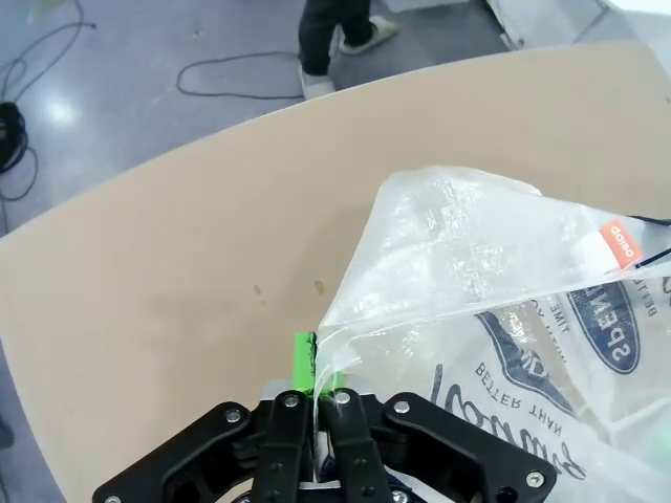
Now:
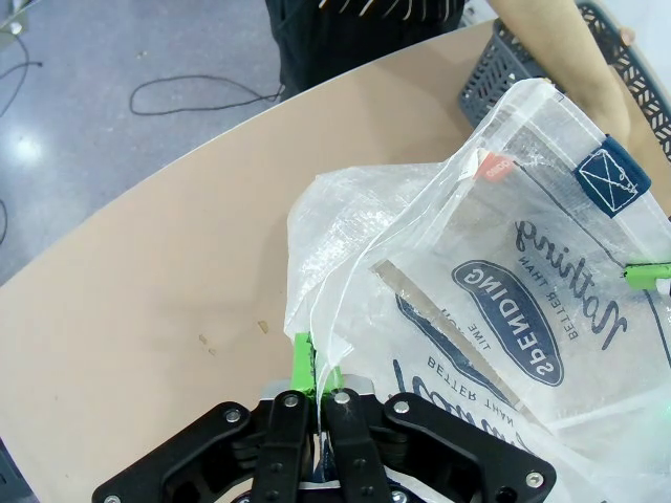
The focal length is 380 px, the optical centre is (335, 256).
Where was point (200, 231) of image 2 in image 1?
[270, 187]
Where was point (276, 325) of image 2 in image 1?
[331, 290]
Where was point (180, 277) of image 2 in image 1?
[243, 227]
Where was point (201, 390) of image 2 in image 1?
[245, 342]
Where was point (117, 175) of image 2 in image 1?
[156, 146]
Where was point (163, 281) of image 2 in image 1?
[224, 228]
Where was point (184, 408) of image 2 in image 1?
[222, 358]
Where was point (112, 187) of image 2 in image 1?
[149, 156]
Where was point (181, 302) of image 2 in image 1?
[240, 252]
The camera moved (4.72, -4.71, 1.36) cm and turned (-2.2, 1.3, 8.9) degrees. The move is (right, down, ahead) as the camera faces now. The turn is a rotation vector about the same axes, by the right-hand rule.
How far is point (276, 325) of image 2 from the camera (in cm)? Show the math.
Same point in image 1: (331, 290)
Lens distortion: small
Without the rotation = (331, 290) rotated by (2.2, -1.3, -8.9) degrees = (327, 276)
Shift in x = 327 - 276 = 51 px
Pixels from centre = 327 - 335 = -8 px
Depth = (focal length × move right - pixels from centre × move ahead) / shift = (380 × 4.72 - (-8) × 1.36) / 51 = (1793.6 - (-10.88)) / 51 = 1804.48 / 51 = 35.4 cm
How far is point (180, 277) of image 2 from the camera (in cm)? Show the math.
Same point in image 1: (243, 227)
Lens distortion: too large to triangulate
Estimated depth ≈ 34.8 cm
